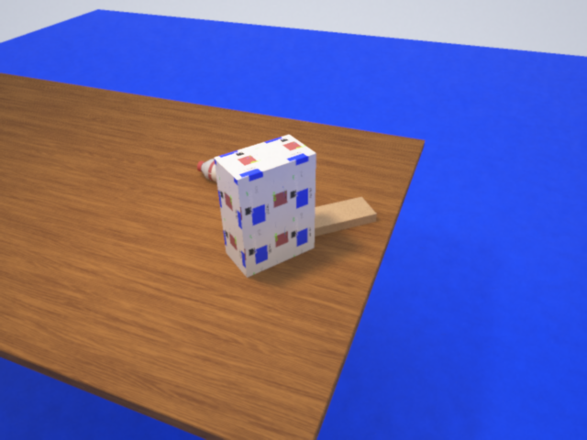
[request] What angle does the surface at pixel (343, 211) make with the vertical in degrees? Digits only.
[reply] 90
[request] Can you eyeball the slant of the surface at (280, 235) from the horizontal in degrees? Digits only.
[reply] 90
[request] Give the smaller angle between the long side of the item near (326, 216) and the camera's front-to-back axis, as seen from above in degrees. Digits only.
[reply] 70
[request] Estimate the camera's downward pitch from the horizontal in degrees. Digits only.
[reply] 37
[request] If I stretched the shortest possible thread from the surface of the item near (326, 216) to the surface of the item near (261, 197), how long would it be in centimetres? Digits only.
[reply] 2.3
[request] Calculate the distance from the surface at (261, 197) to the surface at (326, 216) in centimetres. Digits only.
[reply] 26.8
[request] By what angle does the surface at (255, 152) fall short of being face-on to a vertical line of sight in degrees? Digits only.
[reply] 0
